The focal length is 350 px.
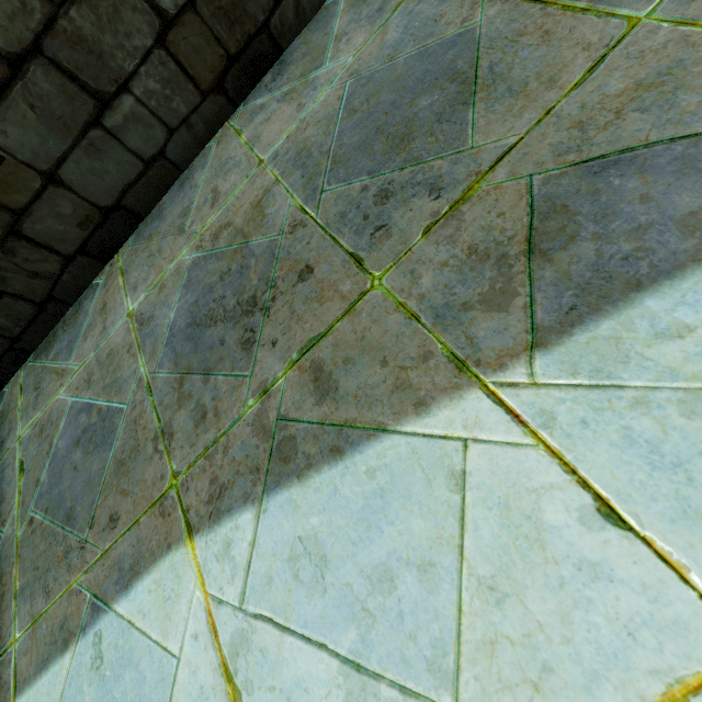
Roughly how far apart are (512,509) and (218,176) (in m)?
2.30

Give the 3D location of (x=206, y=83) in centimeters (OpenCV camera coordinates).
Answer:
(-89, -165, 217)

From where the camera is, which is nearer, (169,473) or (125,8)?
(169,473)

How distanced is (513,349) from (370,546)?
0.69 m

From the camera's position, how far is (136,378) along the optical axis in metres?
1.86

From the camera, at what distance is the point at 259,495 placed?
1240 millimetres

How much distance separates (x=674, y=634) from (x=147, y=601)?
5.22ft

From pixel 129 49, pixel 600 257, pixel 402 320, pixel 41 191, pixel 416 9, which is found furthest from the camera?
pixel 41 191

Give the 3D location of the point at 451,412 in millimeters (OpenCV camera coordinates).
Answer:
(289, 178, 1011)

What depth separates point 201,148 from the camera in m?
2.38

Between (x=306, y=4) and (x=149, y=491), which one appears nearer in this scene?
(x=149, y=491)

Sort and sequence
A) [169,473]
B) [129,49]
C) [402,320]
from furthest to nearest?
[129,49]
[169,473]
[402,320]

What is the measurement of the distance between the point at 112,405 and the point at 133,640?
3.57 ft

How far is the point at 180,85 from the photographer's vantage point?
6.91 feet

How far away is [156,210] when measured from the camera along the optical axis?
2.43 meters

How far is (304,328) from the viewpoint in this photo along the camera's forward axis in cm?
140

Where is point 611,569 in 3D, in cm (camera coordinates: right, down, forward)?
(55, 46, 74)

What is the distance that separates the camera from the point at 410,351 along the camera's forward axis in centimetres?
114

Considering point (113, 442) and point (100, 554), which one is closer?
point (100, 554)

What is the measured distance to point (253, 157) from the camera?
2023 millimetres

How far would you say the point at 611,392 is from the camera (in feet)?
2.77

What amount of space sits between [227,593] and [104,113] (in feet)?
8.33

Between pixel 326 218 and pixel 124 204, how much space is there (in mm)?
1671
